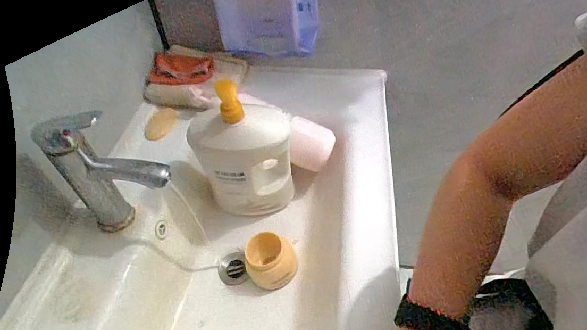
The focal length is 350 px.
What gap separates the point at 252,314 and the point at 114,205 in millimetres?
261

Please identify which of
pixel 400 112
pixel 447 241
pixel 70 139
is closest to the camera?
pixel 447 241

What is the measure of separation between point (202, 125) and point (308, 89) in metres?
0.37

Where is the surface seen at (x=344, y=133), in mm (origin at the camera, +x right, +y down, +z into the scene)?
(92, -56, 627)

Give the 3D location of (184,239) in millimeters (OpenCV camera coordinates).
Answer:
(-181, 124, 577)

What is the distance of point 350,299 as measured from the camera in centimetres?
43.9

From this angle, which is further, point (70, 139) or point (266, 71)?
point (266, 71)

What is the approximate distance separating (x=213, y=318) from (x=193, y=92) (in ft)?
1.24

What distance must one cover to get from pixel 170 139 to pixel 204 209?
5.66 inches

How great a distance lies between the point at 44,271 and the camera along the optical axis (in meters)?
0.45

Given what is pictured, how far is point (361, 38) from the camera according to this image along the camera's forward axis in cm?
76.9

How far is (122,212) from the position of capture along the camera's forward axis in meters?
0.50

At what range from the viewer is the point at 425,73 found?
2.396 feet

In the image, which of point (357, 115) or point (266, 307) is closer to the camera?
point (266, 307)

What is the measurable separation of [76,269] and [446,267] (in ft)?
1.49

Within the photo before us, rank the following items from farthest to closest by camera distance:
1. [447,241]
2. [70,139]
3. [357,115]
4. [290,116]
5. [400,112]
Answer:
[400,112]
[357,115]
[290,116]
[70,139]
[447,241]

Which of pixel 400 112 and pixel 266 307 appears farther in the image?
pixel 400 112

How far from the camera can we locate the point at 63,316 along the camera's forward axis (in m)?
0.43

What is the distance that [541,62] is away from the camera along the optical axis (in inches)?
28.57

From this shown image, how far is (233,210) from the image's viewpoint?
63.0 centimetres

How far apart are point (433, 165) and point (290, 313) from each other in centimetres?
56.9

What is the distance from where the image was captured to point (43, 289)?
440 mm

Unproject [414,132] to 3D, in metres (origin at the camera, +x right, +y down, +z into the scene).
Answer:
(0.292, -0.079, 0.839)
